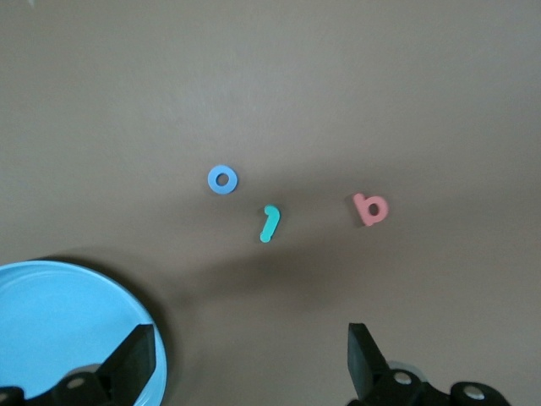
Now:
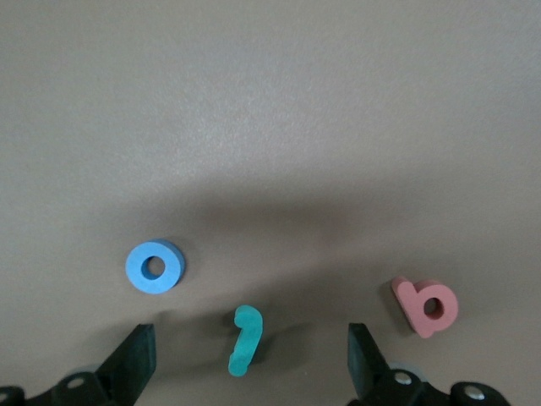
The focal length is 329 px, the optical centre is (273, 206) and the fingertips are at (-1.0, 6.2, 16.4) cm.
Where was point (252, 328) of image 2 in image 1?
[274, 216]
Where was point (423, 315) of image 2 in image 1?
[367, 214]
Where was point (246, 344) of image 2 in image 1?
[270, 224]
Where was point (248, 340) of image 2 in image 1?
[271, 222]
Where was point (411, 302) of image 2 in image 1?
[362, 206]
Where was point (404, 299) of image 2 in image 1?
[357, 203]
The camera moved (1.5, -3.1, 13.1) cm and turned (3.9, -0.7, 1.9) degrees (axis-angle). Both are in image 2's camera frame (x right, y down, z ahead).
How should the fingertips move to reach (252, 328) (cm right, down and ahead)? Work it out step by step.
Same point in image 1: (274, 216)
Lens distortion: small
Without the rotation = (274, 216) rotated by (-3.9, 0.7, -1.9) degrees = (279, 238)
Disparity in y = 238 - 328 = -90 px
Pixels from centre = 238 - 206 = 32 px
Depth = (focal length * move down - pixels from centre * move ahead) / disparity = (329 * (-3.1) - 32 * 13.1) / (-90) = (-1019.9 - 419.2) / (-90) = -1439.1 / (-90) = 16.0 cm
Right of the camera = (x - centre x) * depth / focal length = (252 - 273) * 16.0 / 329 = -1.0 cm
Down from the camera = (y - centre y) * depth / focal length = (328 - 206) * 16.0 / 329 = 5.9 cm
From the fingertips = (right, down, depth) - fingertips = (-1.0, 5.9, 16.0) - (-1.0, 6.2, 16.4) = (0.0, -0.3, -0.4) cm
If I closed now, would that point be between the fingertips? yes
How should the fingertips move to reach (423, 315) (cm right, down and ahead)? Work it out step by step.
Same point in image 1: (367, 214)
Lens distortion: small
Without the rotation = (367, 214) rotated by (-3.9, 0.7, -1.9) degrees = (372, 233)
Disparity in y = 233 - 315 = -82 px
Pixels from centre = 233 - 206 = 27 px
Depth = (focal length * move down - pixels from centre * move ahead) / disparity = (329 * (-3.1) - 27 * 13.1) / (-82) = (-1019.9 - 353.7) / (-82) = -1373.6 / (-82) = 16.8 cm
Right of the camera = (x - centre x) * depth / focal length = (423 - 273) * 16.8 / 329 = 7.7 cm
Down from the camera = (y - centre y) * depth / focal length = (315 - 206) * 16.8 / 329 = 5.6 cm
From the fingertips = (right, down, depth) - fingertips = (7.7, 5.6, 16.8) - (-1.0, 6.2, 16.4) = (8.7, -0.6, 0.4) cm
If I closed now, would that point be between the fingertips? no
